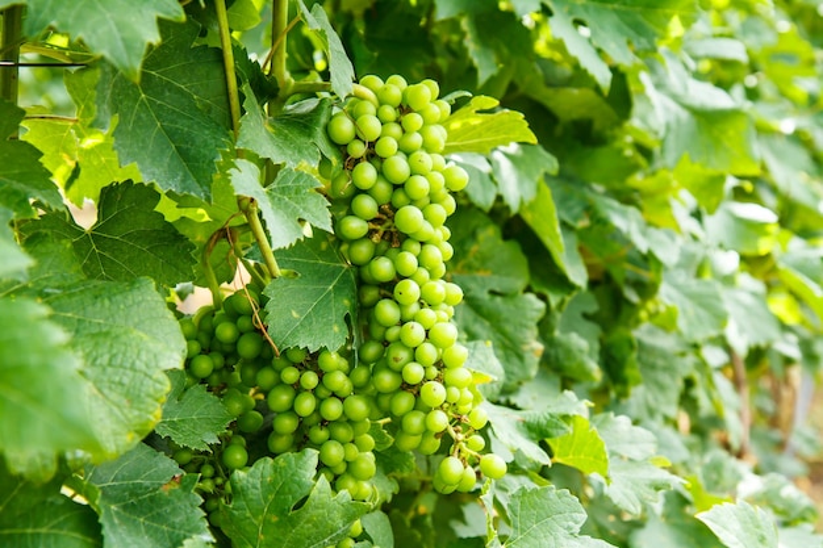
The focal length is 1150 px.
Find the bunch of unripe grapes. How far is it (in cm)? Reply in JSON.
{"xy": [406, 272], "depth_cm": 59.6}
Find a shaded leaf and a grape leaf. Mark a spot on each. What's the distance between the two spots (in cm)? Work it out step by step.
Shaded leaf: pixel (170, 112), depth: about 57.3 cm
Grape leaf: pixel (120, 355), depth: about 49.5 cm
Difference across the image: about 11.6 cm
Depth difference = 57.3 - 49.5 = 7.8 cm
Distance = sqrt(difference across the image^2 + depth difference^2) = sqrt(11.6^2 + 7.8^2) = 14.0 cm
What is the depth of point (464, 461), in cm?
62.2
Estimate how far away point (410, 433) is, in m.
0.597
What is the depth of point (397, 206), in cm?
60.6
